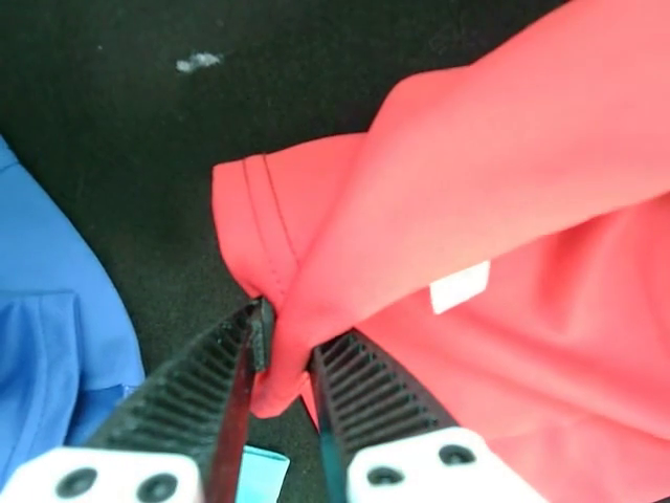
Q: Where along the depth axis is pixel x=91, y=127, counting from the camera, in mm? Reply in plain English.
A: The range from the camera to pixel x=91, y=127 is 207mm.
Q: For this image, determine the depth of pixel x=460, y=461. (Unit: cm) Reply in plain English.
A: Pixel x=460, y=461 is at a depth of 8.1cm.
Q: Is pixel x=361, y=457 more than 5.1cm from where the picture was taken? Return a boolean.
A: true
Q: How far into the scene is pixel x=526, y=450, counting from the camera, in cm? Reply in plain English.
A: The range from the camera to pixel x=526, y=450 is 18.9cm.
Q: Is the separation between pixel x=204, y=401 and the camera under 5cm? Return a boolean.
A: false
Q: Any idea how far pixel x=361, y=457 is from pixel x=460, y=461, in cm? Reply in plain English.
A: The 3D distance between pixel x=361, y=457 and pixel x=460, y=461 comes to 1.7cm.
